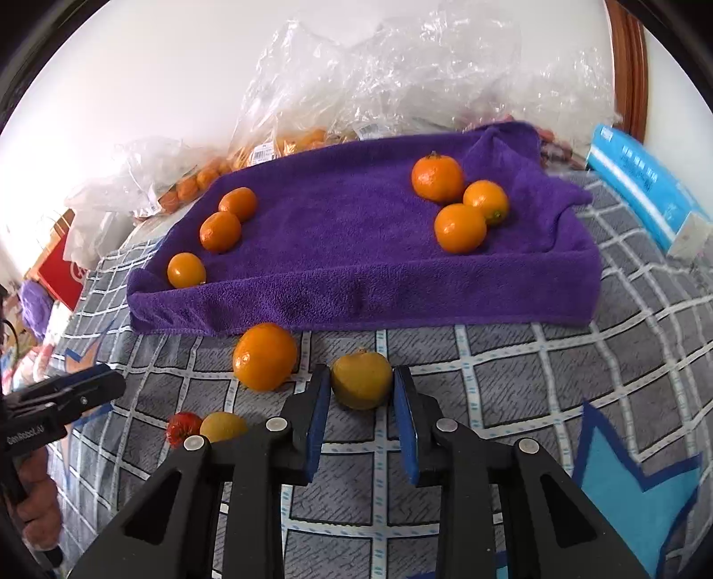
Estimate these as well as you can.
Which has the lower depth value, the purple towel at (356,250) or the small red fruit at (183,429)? the small red fruit
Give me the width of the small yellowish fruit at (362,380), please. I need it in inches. approx. 1.0 inches
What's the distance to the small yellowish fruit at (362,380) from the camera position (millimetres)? approx. 107 millimetres
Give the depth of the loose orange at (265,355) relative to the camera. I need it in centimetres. approx. 12.6 centimetres
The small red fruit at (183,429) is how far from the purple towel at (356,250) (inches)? approx. 6.2 inches
